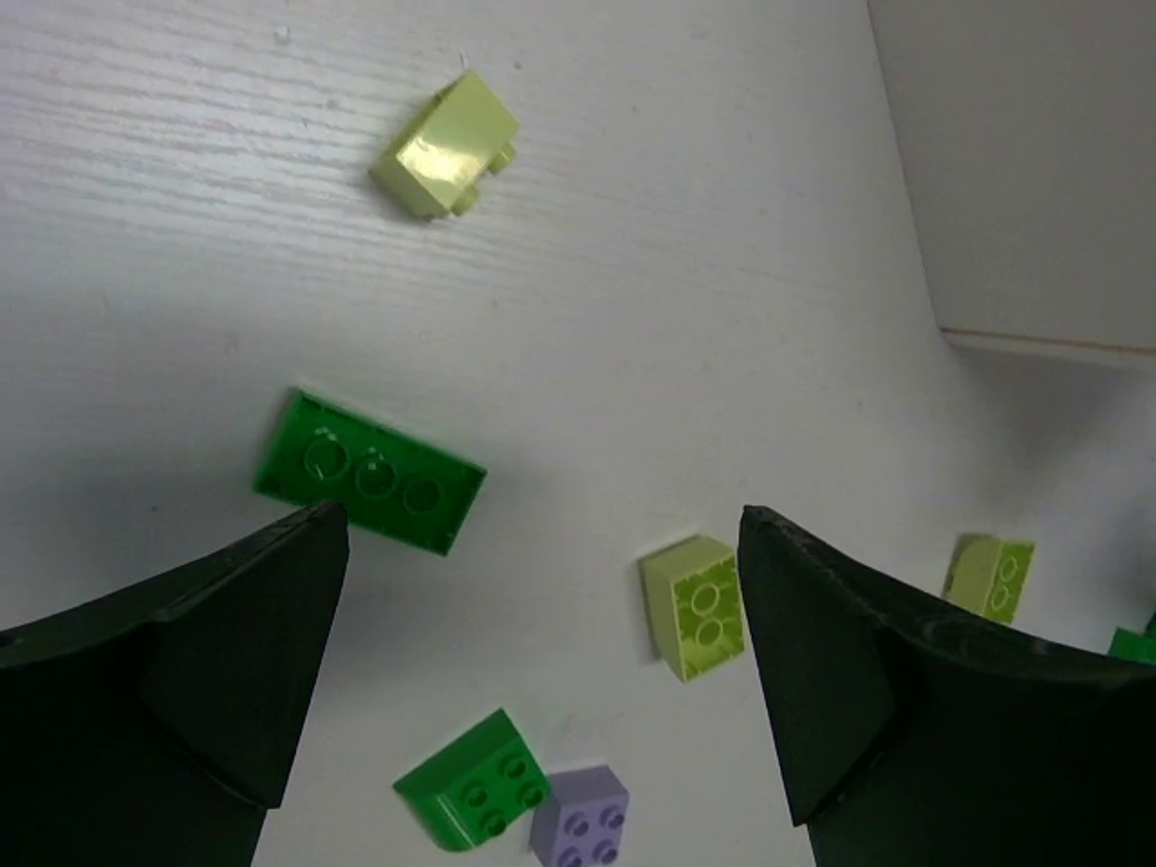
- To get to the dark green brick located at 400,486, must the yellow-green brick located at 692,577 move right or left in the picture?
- Left.
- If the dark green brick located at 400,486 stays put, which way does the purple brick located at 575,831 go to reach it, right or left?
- Left.
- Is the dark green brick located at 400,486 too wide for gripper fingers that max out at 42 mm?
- No.
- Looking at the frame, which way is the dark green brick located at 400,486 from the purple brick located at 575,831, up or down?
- Up.
